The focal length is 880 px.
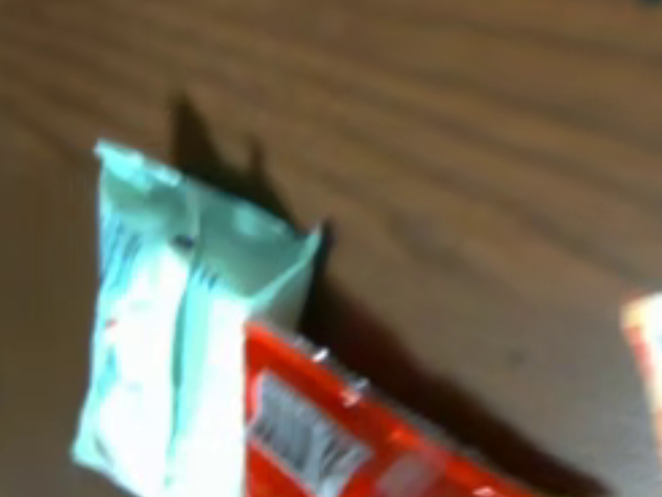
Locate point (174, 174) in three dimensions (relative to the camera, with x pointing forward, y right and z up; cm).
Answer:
(31.5, -5.0, 2.4)

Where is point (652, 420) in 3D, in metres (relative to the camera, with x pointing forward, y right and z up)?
(0.194, 0.075, -0.040)

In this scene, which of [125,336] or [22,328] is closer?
[125,336]

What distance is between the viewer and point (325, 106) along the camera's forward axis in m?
0.261

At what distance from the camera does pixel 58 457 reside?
0.400 meters

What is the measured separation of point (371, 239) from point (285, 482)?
72 millimetres

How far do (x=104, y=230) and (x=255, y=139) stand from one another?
55mm

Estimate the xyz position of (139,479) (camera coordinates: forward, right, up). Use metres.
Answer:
(0.307, -0.063, -0.078)

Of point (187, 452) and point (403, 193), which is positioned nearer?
point (403, 193)

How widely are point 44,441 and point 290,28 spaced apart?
230mm

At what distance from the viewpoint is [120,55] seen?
0.330 metres

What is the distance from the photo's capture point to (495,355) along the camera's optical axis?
0.225 m

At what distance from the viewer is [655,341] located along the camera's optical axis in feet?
0.528

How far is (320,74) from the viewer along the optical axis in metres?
0.261

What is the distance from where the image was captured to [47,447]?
0.405 m

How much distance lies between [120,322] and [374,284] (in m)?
0.083

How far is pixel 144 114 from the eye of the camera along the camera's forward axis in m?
0.324

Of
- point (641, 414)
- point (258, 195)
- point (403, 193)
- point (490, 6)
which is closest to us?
point (641, 414)

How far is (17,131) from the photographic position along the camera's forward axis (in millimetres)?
386

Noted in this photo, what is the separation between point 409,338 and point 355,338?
2.1cm

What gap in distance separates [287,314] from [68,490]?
18.5 cm

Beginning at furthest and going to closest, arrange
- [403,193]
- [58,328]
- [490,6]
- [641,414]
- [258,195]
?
[58,328]
[258,195]
[403,193]
[490,6]
[641,414]

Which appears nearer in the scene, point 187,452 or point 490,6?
point 490,6
